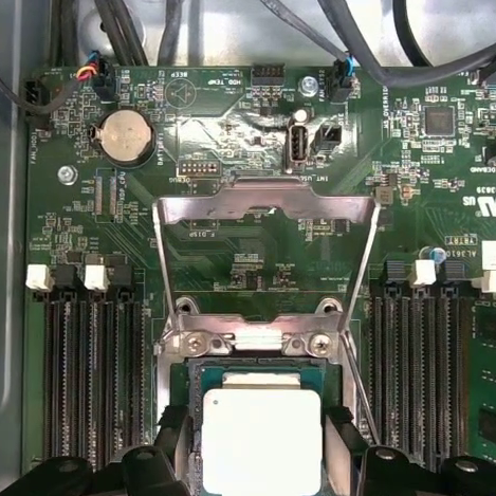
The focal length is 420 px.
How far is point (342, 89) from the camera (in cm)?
15.4
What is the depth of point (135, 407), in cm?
15.9
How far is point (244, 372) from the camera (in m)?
0.155
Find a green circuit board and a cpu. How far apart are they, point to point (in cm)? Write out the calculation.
Green circuit board: pixel (243, 138), depth ≈ 16.5 cm
Cpu: pixel (262, 444), depth ≈ 15.1 cm
Difference across the image ≈ 11.5 cm
Depth difference = 16.5 - 15.1 = 1.4 cm
Total distance = √(difference across the image² + depth difference²) = √(11.5² + 1.4²) = 11.6 cm
